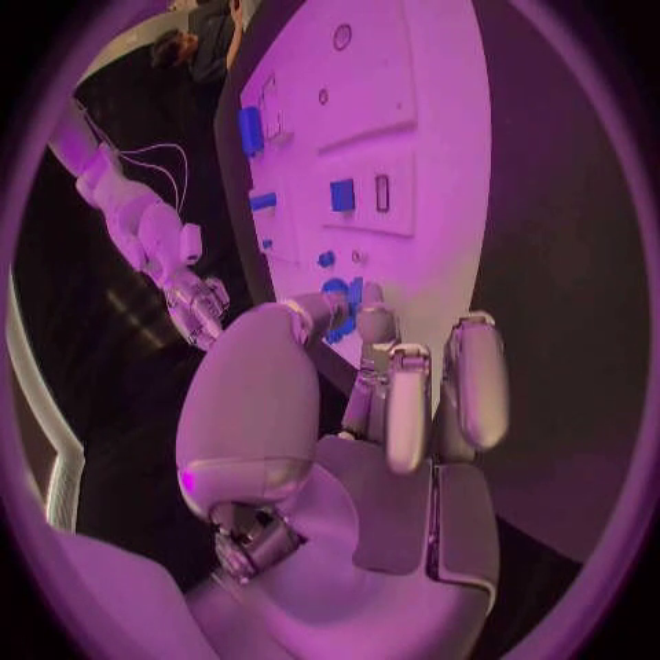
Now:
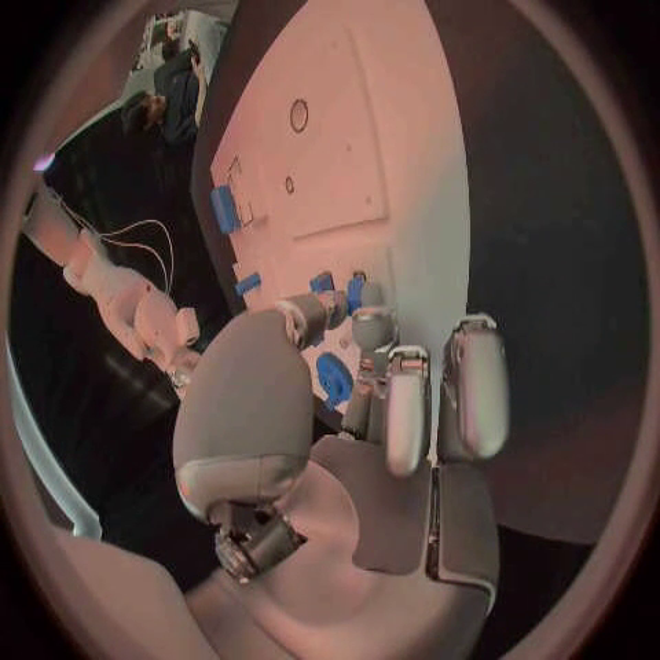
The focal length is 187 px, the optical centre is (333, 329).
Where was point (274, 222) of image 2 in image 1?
[300, 136]
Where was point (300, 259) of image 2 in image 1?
[321, 172]
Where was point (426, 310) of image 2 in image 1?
[446, 222]
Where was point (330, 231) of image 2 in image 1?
[357, 141]
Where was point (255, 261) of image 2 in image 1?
[273, 179]
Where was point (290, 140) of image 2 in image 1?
[330, 58]
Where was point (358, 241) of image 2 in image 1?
[384, 149]
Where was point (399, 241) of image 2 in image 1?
[425, 149]
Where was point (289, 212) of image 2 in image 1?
[318, 123]
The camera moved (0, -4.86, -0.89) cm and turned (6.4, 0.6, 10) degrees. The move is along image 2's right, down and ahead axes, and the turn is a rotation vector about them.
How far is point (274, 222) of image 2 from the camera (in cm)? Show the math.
Match in image 1: (300, 136)
Lens distortion: too large to triangulate
Depth by eye ≈ 19.5 cm
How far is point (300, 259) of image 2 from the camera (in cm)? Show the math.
Match in image 1: (321, 172)
Lens distortion: too large to triangulate
Depth by eye ≈ 19.2 cm
